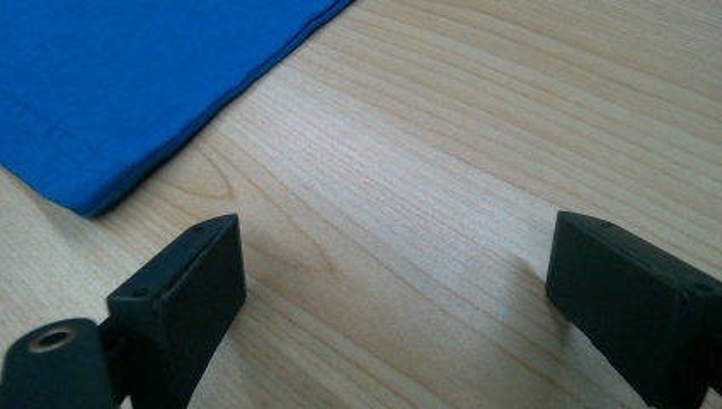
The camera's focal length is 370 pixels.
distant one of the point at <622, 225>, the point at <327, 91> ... The point at <327, 91>
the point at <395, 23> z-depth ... 6.1 inches
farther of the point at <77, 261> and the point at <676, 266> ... The point at <77, 261>
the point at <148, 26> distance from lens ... 6.0 inches
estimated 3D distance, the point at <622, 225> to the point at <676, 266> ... 2.2 inches
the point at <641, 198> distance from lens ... 4.5 inches
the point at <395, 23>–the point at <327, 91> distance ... 1.9 inches
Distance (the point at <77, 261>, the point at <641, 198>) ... 6.7 inches
